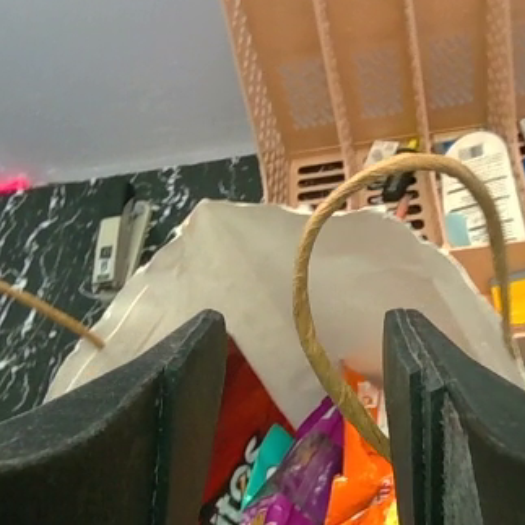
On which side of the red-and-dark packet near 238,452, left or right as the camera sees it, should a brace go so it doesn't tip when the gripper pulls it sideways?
right
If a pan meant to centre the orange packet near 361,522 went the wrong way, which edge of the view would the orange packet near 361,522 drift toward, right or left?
right
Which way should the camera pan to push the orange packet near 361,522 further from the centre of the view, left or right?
left
